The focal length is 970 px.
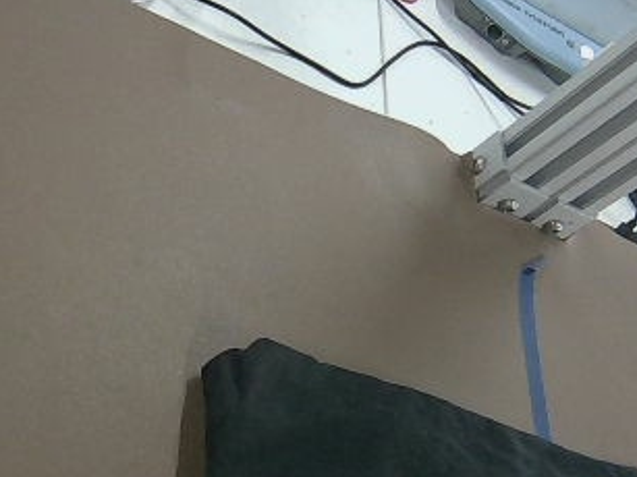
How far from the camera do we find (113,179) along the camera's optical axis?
0.375 meters

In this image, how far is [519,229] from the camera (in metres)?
0.516

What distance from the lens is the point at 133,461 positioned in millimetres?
318

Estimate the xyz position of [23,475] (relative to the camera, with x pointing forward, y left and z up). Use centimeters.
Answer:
(29.3, 9.2, -7.4)

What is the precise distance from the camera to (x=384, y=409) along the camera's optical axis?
388 millimetres

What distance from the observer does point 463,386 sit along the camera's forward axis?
434 millimetres

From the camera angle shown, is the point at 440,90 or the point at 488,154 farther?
the point at 440,90

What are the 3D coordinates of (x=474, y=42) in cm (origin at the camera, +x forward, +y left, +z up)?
(80.9, -12.5, 15.9)

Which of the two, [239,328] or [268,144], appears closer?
[239,328]

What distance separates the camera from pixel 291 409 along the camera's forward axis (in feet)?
1.185

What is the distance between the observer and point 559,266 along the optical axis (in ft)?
1.708

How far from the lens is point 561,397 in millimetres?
470

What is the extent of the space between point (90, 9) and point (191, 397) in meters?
0.179

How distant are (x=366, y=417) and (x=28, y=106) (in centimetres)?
17.9

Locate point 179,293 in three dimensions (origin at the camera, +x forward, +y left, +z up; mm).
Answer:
(366, 53, -21)

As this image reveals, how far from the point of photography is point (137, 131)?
395 millimetres

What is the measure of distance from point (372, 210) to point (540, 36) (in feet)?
1.379

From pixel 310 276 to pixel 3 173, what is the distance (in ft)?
0.445

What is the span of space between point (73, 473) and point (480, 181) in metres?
0.275

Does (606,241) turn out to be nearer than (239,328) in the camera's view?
No

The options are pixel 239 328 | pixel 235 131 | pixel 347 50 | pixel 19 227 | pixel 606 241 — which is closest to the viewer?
pixel 19 227

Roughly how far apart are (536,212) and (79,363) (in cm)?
27.3

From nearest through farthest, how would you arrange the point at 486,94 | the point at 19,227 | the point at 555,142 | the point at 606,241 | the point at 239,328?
the point at 19,227 → the point at 239,328 → the point at 555,142 → the point at 606,241 → the point at 486,94
